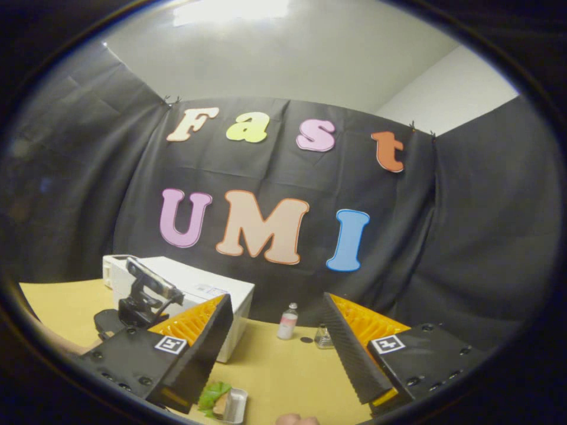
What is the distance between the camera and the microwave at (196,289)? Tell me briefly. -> The microwave at (196,289) is at a depth of 0.448 m.
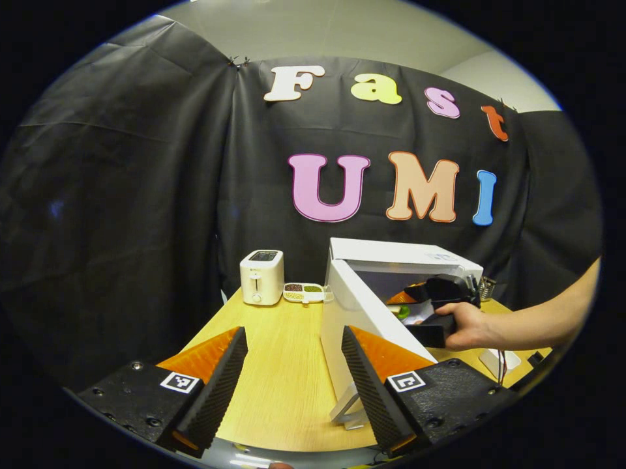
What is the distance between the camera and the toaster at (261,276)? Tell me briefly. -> The toaster at (261,276) is at a depth of 0.597 m.
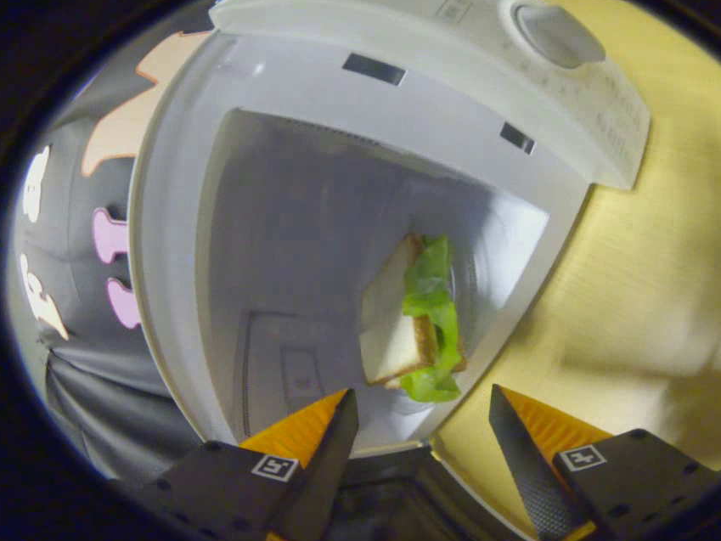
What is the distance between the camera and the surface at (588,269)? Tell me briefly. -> The surface at (588,269) is at a depth of 0.139 m.
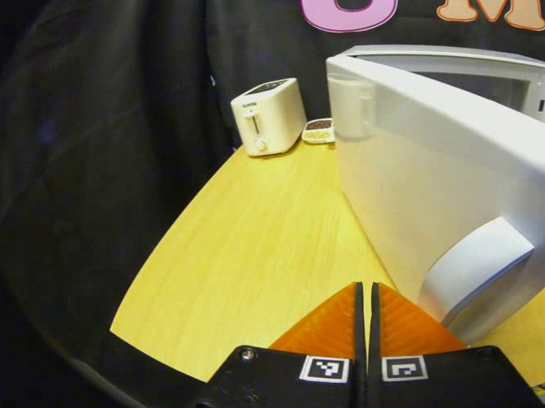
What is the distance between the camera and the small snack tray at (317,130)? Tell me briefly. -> The small snack tray at (317,130) is at a depth of 0.602 m.
